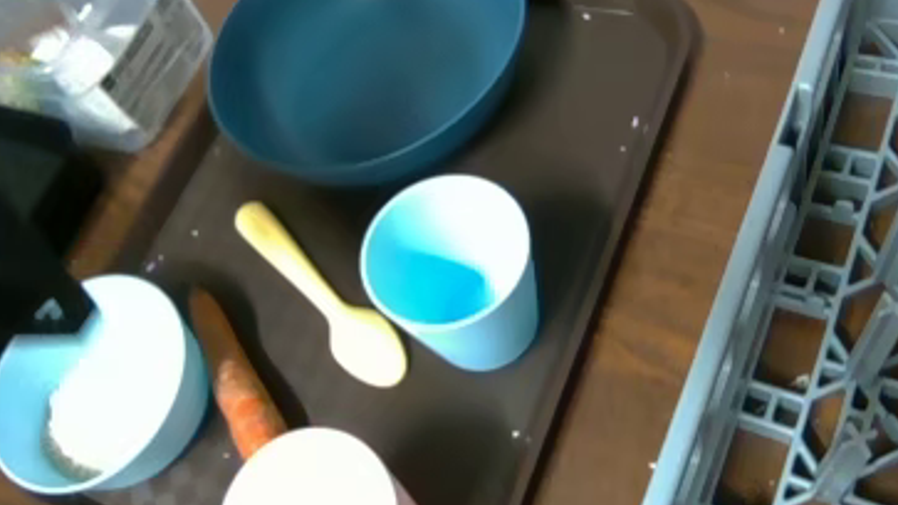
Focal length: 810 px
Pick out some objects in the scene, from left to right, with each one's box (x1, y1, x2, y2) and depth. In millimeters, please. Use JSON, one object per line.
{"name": "orange carrot", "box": [190, 290, 287, 458], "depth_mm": 407}
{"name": "yellow spoon", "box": [235, 203, 406, 389], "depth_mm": 432}
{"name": "light blue cup", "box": [361, 176, 539, 371], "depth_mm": 399}

